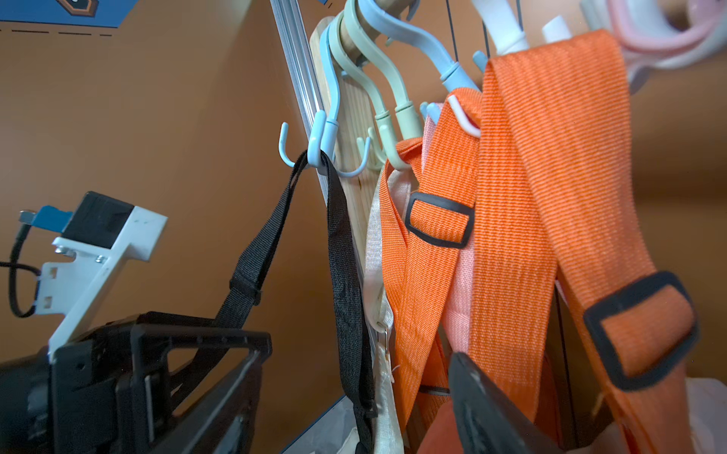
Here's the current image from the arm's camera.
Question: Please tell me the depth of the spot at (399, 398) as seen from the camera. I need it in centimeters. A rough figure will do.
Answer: 24

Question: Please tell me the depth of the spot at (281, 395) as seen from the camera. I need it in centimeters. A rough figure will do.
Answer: 55

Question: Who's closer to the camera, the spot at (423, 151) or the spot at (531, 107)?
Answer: spot at (531, 107)

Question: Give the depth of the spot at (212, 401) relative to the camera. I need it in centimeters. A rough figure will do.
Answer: 7

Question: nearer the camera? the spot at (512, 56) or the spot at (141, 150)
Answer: spot at (512, 56)

